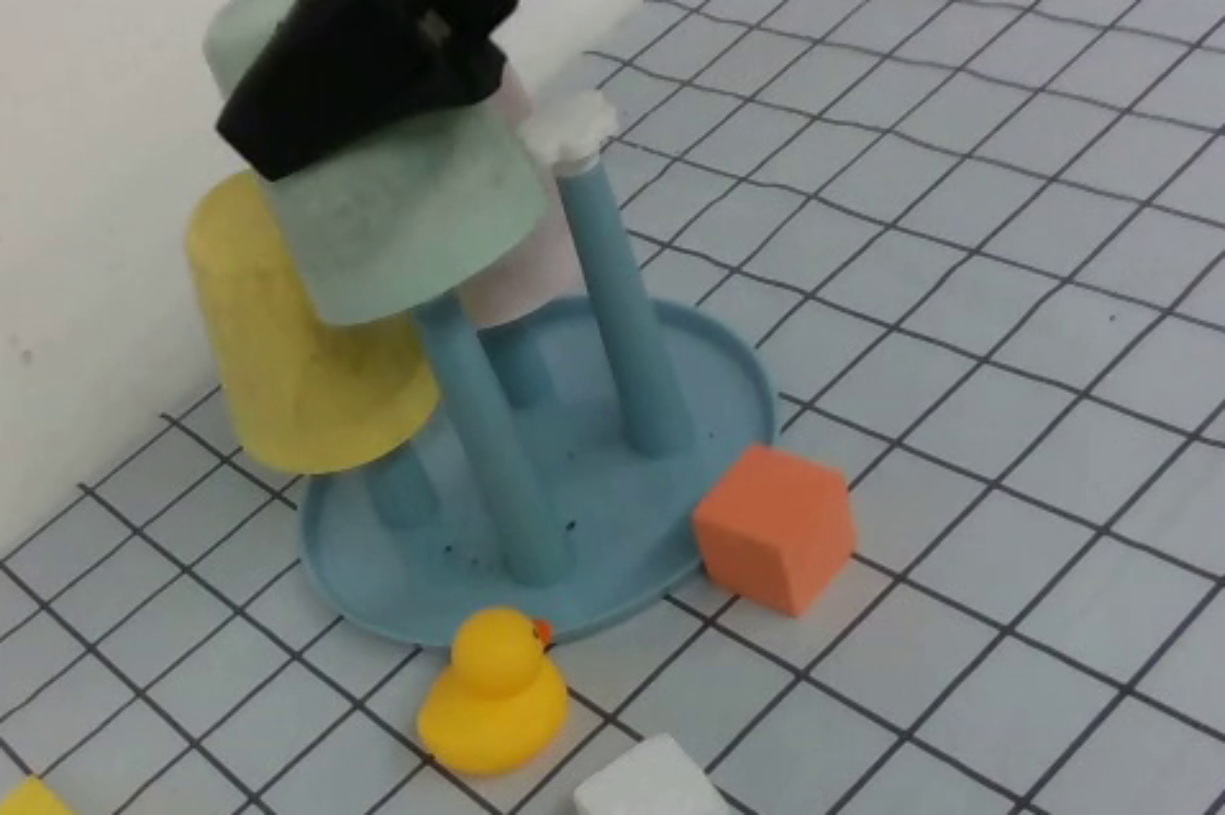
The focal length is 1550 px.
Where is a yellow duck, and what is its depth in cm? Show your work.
Pixel: (498, 706)
Endpoints: (465, 772), (536, 624)
Span in the image = sqrt((536 - 465)^2 + (772 - 624)^2) = 164 px
Physical span ≈ 5.2 cm
Distance from the camera = focal length * physical span / span in the image = 1550 * 5.2 / 164 = 49.1 cm
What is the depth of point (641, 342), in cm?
54.8
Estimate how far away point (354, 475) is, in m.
0.630
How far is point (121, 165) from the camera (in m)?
0.648
